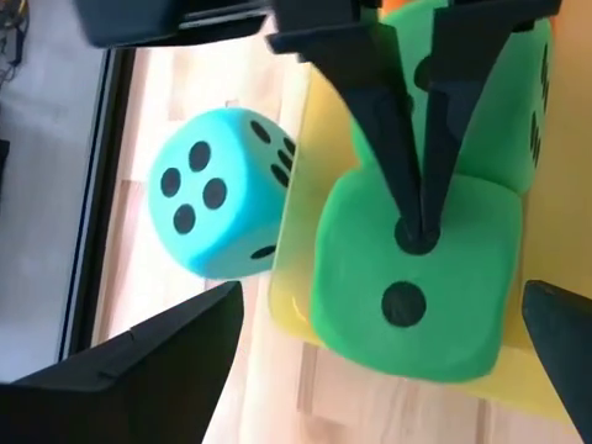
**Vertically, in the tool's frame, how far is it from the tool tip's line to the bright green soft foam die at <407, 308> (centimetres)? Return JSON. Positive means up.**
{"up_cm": -2.4}

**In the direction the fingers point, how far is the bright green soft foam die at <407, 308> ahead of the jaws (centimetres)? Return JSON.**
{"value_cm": 3.2}

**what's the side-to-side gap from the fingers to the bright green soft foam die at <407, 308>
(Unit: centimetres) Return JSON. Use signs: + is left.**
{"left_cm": -1.1}

